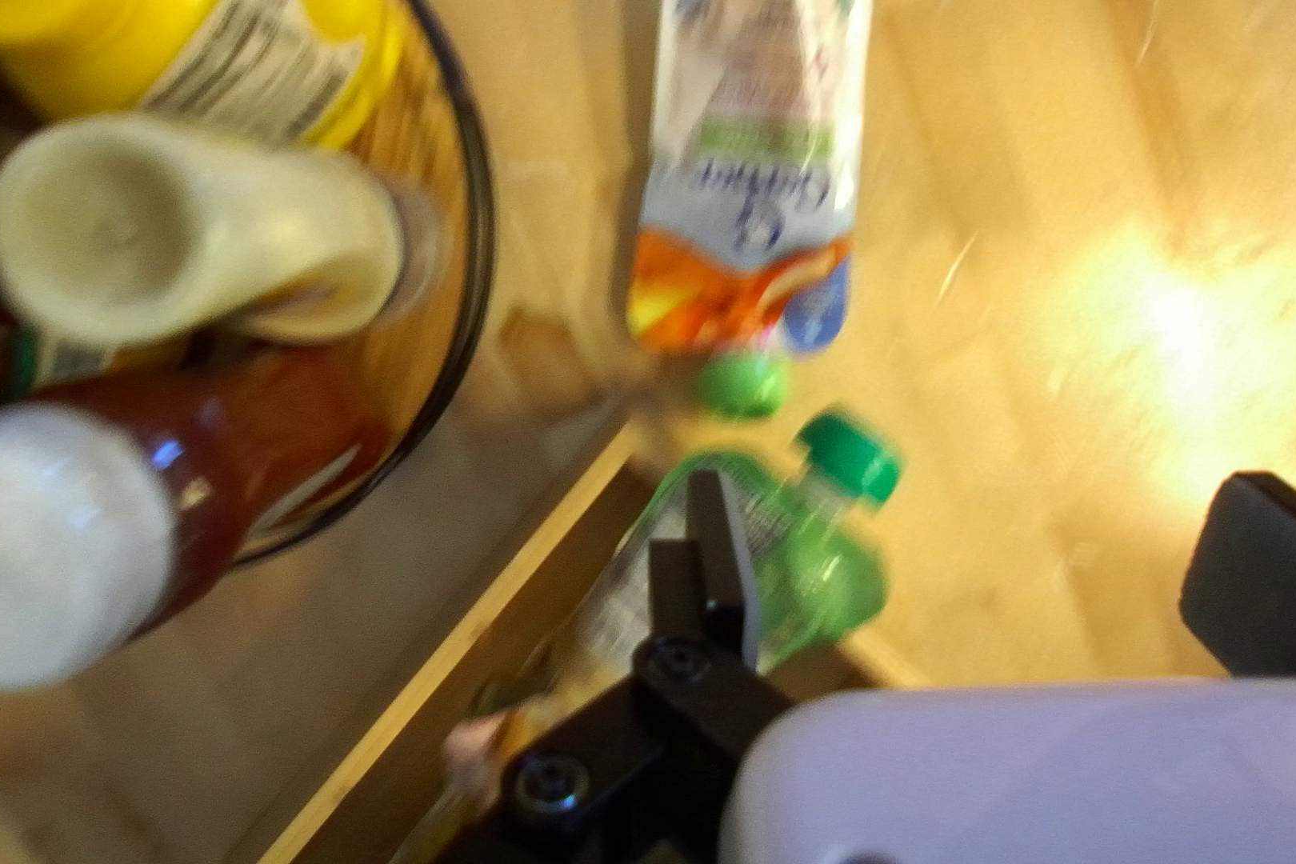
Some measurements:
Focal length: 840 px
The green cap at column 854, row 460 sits 24 cm from the camera.
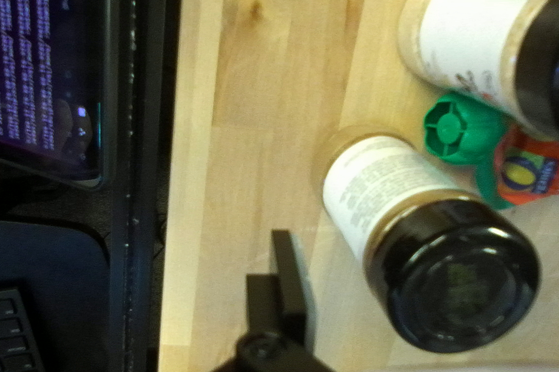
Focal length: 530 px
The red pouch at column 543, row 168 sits 23 cm from the camera.
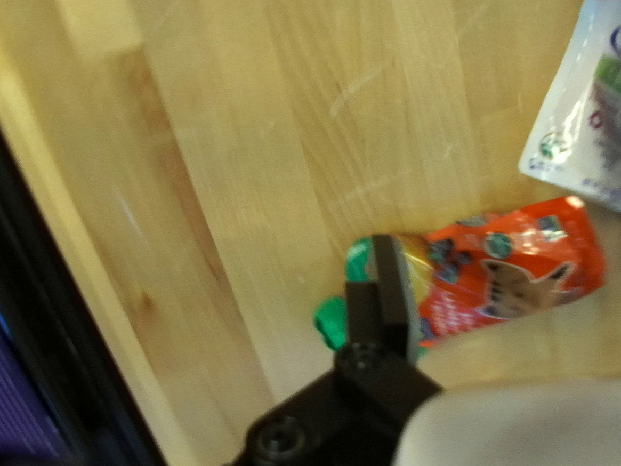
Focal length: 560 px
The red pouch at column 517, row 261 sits 27 cm from the camera.
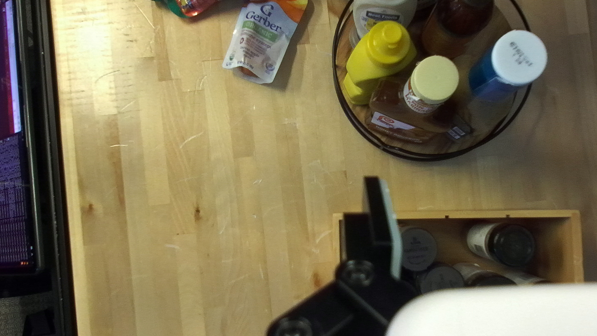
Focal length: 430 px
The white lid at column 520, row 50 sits 32 cm from the camera.
